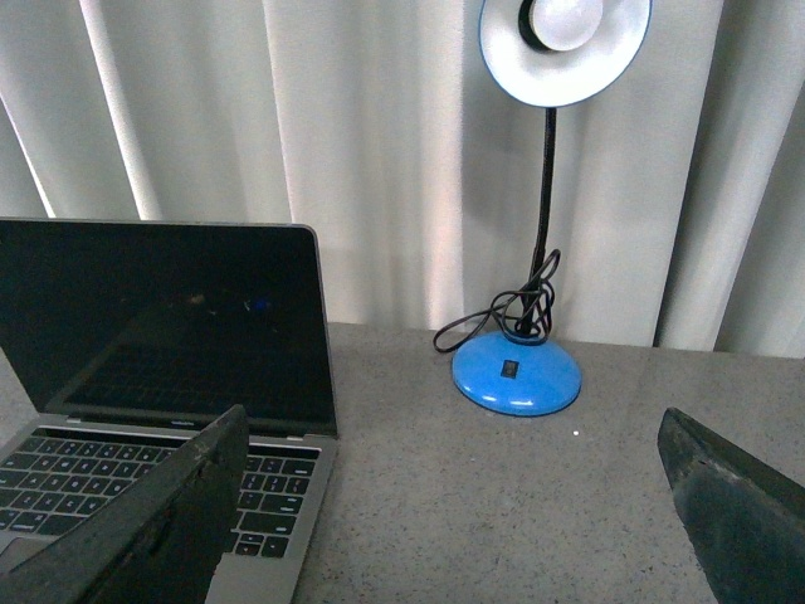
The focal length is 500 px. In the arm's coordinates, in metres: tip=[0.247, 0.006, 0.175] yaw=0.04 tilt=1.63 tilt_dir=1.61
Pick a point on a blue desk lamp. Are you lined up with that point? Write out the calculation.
Blue desk lamp: at (517, 373)
Spot straight below the gripper: below the picture
Gap right in the picture: about 0.103 m
Gap up in the picture: about 0.352 m
Picture right, in the arm's axes = (cos(yaw), sin(yaw)) = (cos(0.04), sin(0.04)) = (0.999, 0.040)
Picture up, in the arm's axes = (-sin(yaw), cos(yaw)) = (-0.040, 0.999)
Move = gap right * picture right + gap up * picture up = 0.103 * (0.999, 0.040) + 0.352 * (-0.040, 0.999) = (0.089, 0.356) m
Goal = tip + move = (0.247, 0.006) + (0.089, 0.356) = (0.336, 0.362) m
Distance to move = sqrt(0.089^2 + 0.356^2) = 0.367 m
Lined up (within 0.02 m)? 0.367 >= 0.02, so no
